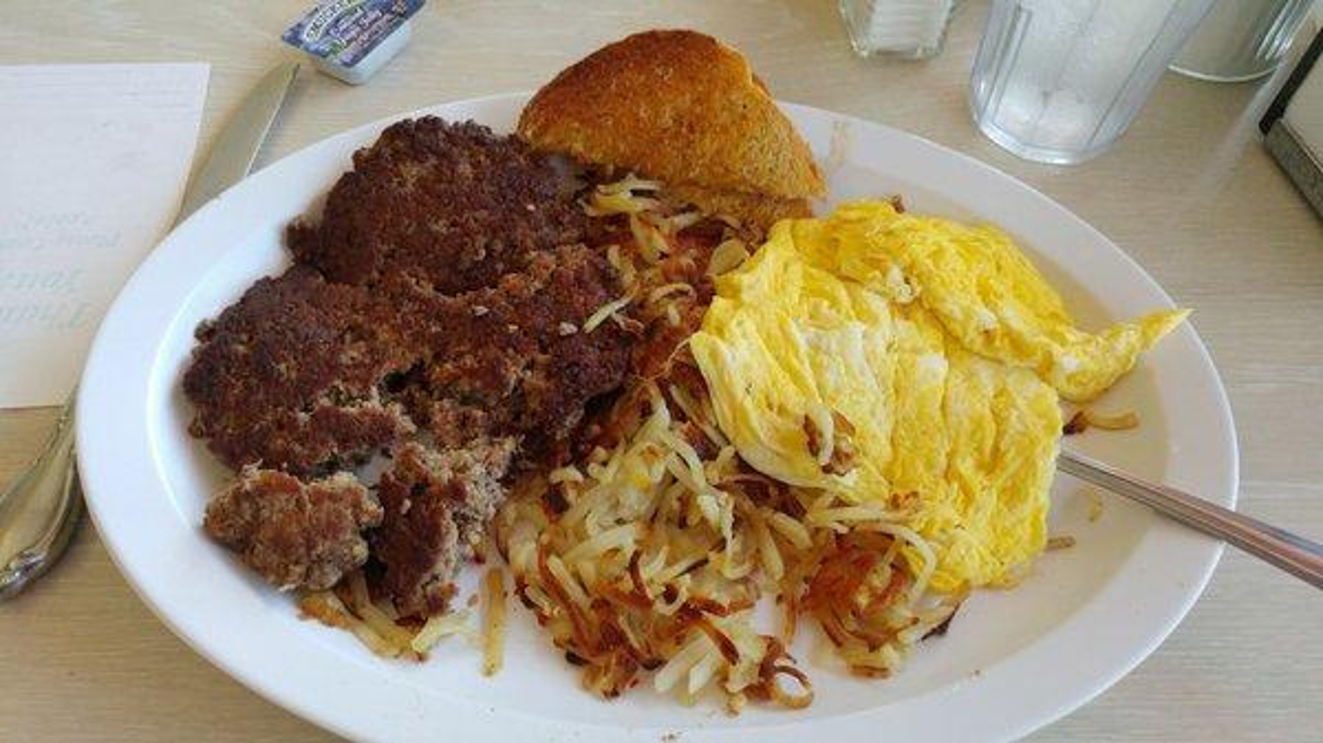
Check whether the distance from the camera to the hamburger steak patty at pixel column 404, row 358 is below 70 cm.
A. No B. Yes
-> B. Yes
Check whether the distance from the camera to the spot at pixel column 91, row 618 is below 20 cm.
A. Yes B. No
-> B. No
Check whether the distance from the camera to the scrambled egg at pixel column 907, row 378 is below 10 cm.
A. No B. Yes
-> A. No
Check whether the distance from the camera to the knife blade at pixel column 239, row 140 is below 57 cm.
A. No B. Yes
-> B. Yes
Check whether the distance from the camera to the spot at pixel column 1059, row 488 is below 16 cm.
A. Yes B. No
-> B. No
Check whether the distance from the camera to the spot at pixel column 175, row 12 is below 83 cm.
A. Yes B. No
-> A. Yes
